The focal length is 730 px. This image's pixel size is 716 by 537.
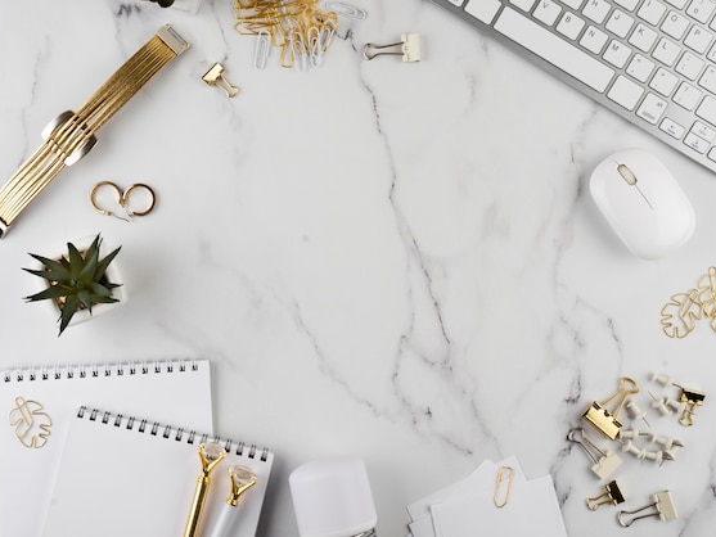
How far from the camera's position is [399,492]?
0.75 meters

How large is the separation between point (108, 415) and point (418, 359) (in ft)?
1.04

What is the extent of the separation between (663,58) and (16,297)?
2.26ft

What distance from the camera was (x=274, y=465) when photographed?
29.5 inches

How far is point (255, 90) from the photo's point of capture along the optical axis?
0.74 meters

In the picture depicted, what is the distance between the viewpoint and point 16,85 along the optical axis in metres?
0.74

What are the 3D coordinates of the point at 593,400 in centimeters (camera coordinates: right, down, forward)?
(24, 14, 75)

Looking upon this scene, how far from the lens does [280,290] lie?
747 millimetres

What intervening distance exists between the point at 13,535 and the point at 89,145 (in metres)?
0.39

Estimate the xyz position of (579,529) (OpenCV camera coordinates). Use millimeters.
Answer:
(228, 269, 751)

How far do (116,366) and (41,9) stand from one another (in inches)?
14.3

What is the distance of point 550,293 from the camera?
75cm

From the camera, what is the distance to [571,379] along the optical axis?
0.75 m

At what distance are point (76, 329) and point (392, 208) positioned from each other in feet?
1.13

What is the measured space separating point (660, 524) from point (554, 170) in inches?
15.0

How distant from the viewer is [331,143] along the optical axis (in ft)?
2.43

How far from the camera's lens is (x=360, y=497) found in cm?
69

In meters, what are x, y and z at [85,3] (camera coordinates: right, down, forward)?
(-0.27, -0.26, 0.73)
